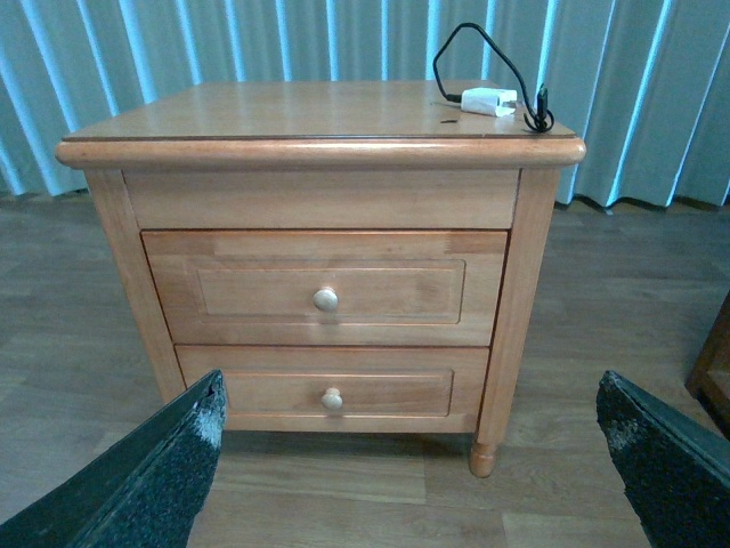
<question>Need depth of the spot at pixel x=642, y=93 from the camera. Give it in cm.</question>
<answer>Approx. 149.0 centimeters.</answer>
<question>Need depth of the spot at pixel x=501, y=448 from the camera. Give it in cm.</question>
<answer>Approx. 71.3 centimeters.</answer>
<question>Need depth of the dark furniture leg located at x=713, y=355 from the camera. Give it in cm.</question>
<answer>Approx. 77.6 centimeters.</answer>
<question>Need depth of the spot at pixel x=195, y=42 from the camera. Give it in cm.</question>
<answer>Approx. 129.7 centimeters.</answer>
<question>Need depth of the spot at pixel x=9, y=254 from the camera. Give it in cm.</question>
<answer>Approx. 129.7 centimeters.</answer>
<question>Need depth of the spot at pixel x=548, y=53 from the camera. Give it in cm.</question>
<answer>Approx. 146.5 centimeters.</answer>
